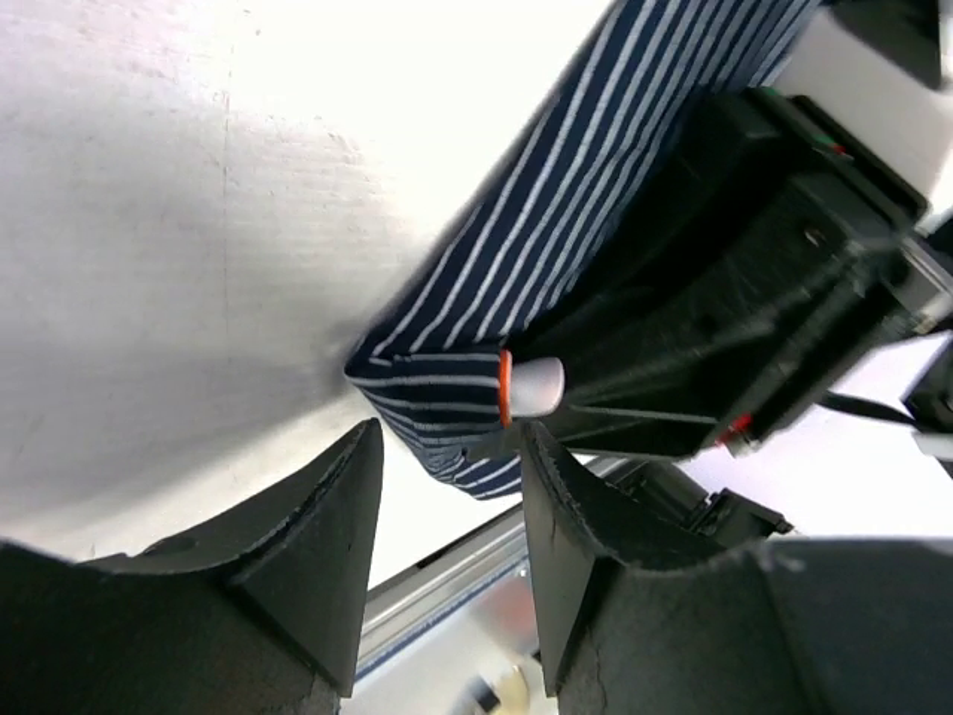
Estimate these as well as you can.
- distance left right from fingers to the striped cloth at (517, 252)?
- right: 16 millimetres
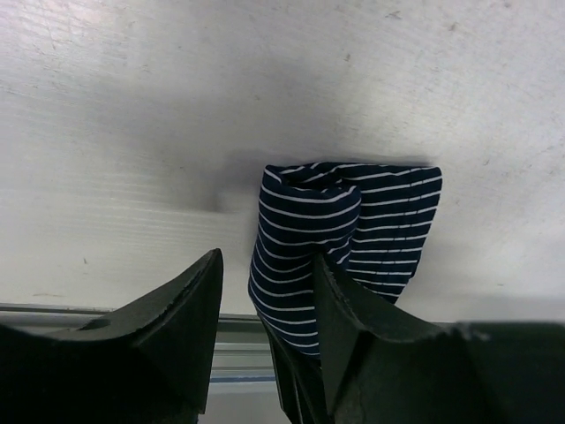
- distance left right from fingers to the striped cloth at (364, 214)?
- right: 45 millimetres
